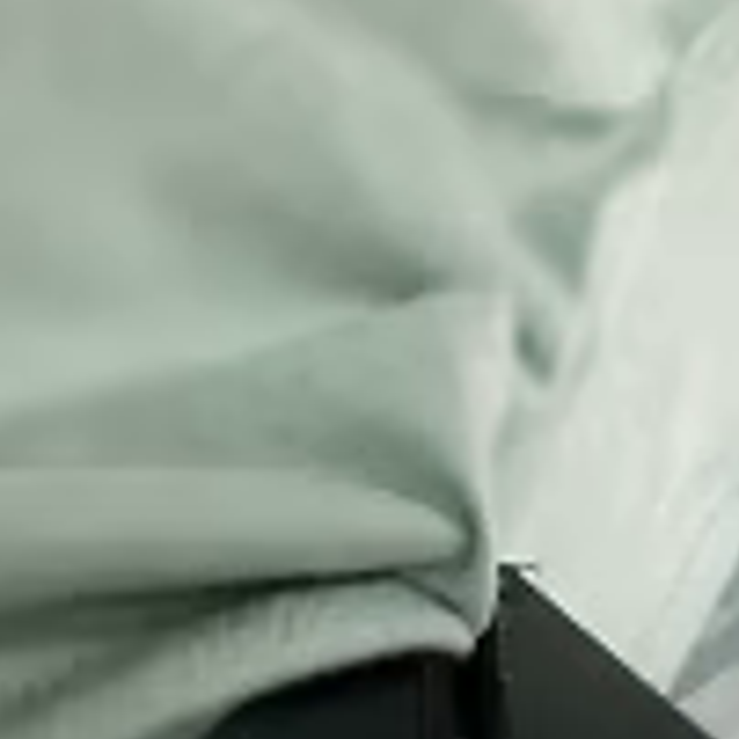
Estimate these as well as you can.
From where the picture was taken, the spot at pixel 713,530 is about 34 centimetres away.
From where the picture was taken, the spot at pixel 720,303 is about 30 centimetres away.
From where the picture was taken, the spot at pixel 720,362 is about 31 centimetres away.
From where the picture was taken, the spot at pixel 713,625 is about 37 centimetres away.
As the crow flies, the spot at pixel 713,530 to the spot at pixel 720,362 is 5 centimetres.
